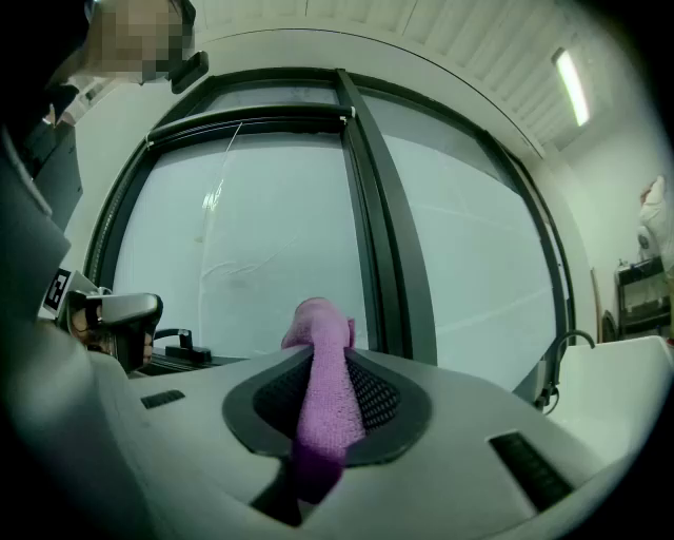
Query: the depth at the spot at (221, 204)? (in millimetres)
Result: 373 mm
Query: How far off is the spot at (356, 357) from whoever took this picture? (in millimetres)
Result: 92 mm
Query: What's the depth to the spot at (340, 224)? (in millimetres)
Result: 395 mm
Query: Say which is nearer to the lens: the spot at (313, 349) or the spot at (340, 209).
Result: the spot at (313, 349)
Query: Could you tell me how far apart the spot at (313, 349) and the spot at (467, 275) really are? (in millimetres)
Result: 522 mm
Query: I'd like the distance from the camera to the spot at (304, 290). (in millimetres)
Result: 342 mm
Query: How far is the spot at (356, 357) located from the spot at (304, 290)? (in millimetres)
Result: 263 mm
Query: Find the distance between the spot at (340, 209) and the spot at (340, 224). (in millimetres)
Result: 46 mm
